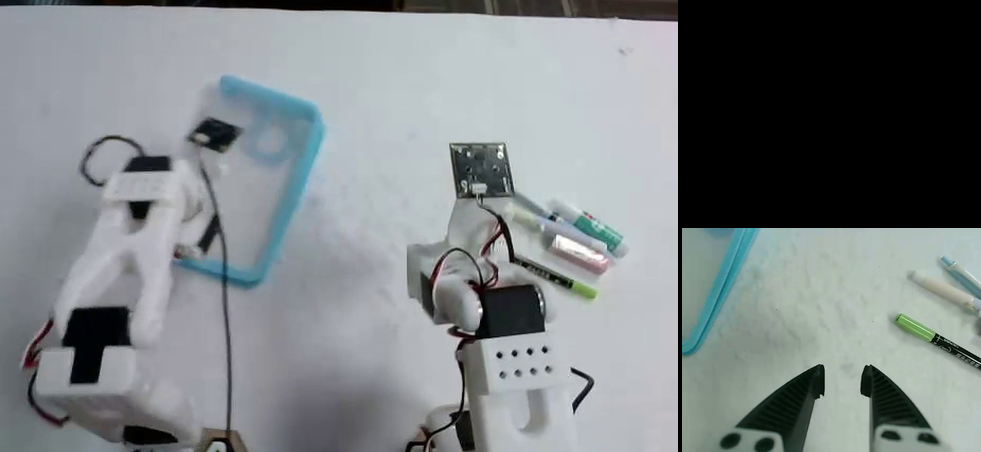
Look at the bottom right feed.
From where the picture was taken, the green cap seen at 916,327 is about 21.1 cm away.
Seen from the camera, the point at 729,361 lies at a depth of 22.9 cm.
The point at 839,399 is at a depth of 21.9 cm.
The range from the camera to the cream marker seen at 941,289 is 22.5 cm.
